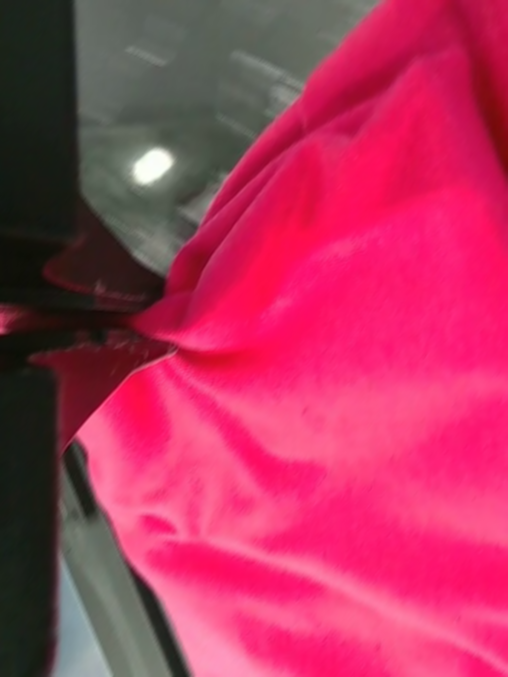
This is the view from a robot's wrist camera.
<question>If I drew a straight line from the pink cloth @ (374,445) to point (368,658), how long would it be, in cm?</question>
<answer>approximately 7.3 centimetres</answer>
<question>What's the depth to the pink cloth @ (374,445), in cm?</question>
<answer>approximately 13.0 centimetres</answer>
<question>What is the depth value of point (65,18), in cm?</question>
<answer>approximately 3.4 centimetres</answer>
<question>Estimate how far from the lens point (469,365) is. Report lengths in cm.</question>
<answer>approximately 11.0 centimetres</answer>
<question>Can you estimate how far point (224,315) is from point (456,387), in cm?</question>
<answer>approximately 5.0 centimetres</answer>
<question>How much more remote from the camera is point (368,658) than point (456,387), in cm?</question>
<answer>approximately 4.8 centimetres</answer>
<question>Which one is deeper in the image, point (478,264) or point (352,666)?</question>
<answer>point (352,666)</answer>
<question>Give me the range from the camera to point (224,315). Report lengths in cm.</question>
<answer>approximately 12.3 centimetres</answer>
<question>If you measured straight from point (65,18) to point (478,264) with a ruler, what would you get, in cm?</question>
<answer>approximately 8.7 centimetres</answer>
